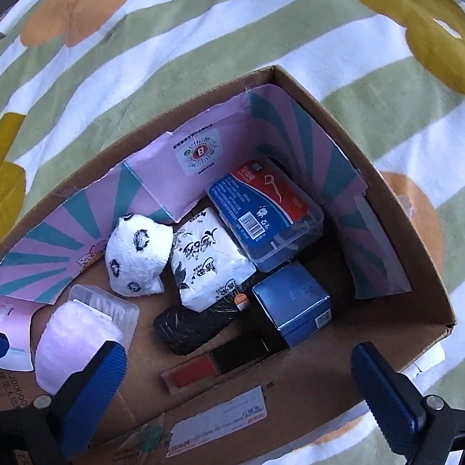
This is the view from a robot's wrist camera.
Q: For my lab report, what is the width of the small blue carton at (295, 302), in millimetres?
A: Around 35 mm, I'd say.
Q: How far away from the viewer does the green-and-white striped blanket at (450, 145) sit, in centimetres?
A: 15.7 cm or so.
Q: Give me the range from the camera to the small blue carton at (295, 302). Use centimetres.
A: That's 15.1 cm.
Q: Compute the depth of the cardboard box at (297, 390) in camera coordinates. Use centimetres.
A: Looks like 12.0 cm.
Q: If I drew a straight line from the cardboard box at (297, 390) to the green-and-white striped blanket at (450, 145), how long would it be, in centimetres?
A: About 22.6 cm.
